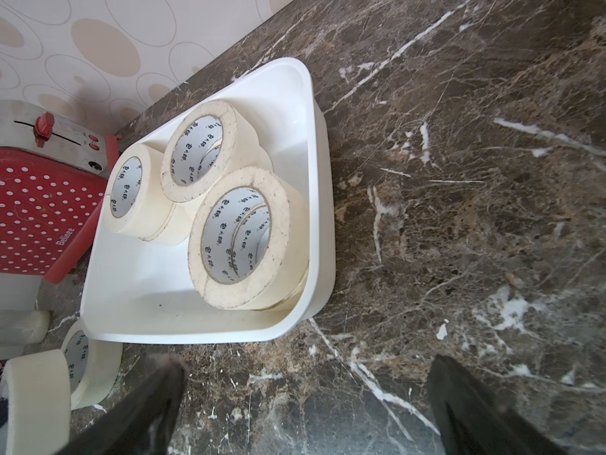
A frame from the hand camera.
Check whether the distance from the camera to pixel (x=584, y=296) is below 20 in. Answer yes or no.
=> yes
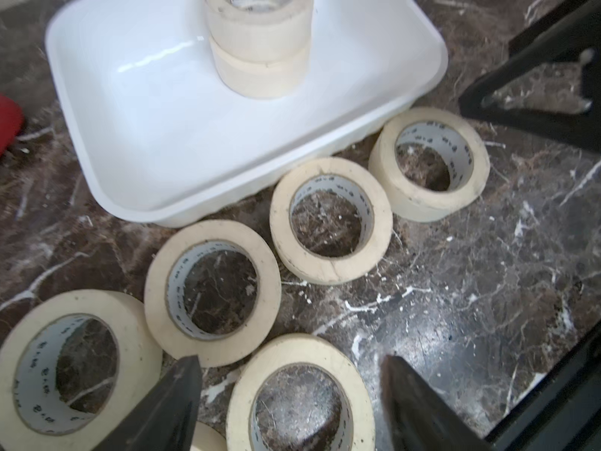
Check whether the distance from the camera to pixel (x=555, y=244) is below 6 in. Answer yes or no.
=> no
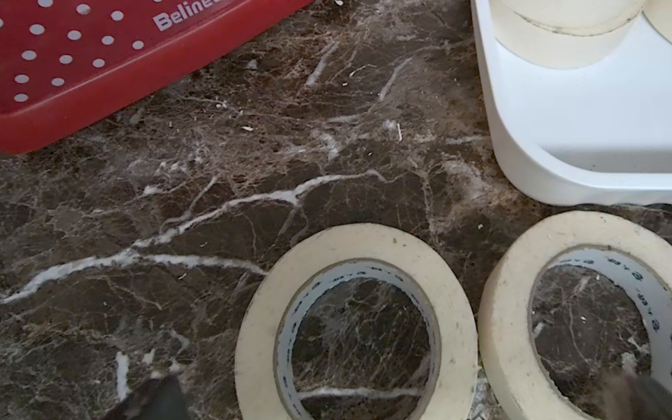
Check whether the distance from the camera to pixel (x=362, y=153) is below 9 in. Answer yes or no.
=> no
